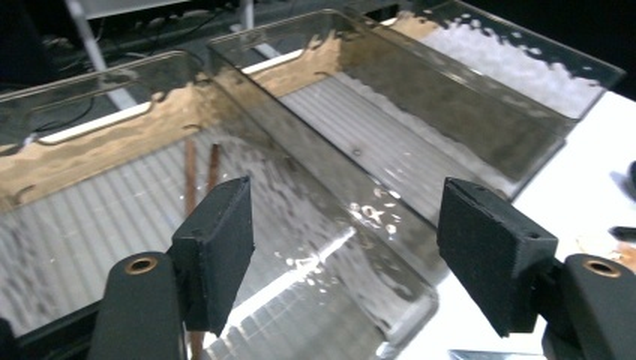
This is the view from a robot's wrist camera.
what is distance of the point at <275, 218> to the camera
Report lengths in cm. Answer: Approx. 25.5 centimeters.
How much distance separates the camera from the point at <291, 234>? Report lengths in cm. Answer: Approx. 24.8 centimeters.
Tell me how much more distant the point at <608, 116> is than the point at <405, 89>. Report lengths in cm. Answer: Approx. 7.3 centimeters.
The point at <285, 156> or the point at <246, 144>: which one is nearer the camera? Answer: The point at <285, 156>.
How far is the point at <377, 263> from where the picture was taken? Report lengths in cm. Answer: Approx. 17.9 centimeters.
